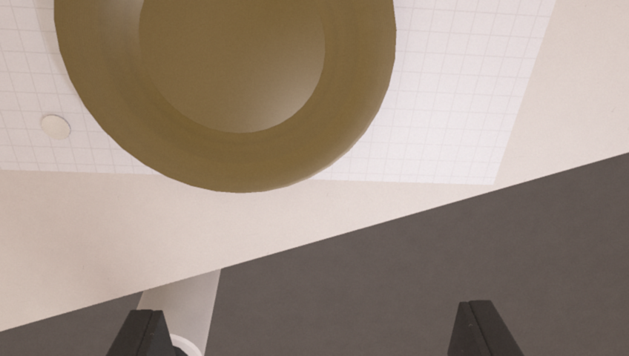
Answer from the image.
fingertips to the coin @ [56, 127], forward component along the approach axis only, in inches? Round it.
9

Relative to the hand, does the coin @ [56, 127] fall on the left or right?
left

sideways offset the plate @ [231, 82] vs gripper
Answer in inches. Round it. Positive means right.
-2

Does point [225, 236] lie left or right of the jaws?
left

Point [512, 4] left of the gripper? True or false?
False

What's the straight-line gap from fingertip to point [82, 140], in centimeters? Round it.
31

